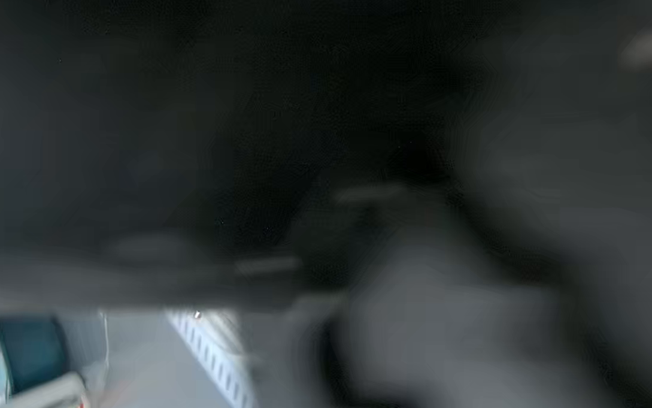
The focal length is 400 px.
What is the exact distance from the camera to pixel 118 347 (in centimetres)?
52.7

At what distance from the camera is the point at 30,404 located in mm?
633

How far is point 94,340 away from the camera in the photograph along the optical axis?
23.35 inches

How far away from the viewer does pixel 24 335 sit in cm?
69.0

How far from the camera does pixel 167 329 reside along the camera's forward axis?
41.2 cm

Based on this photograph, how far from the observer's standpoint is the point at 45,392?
649 mm
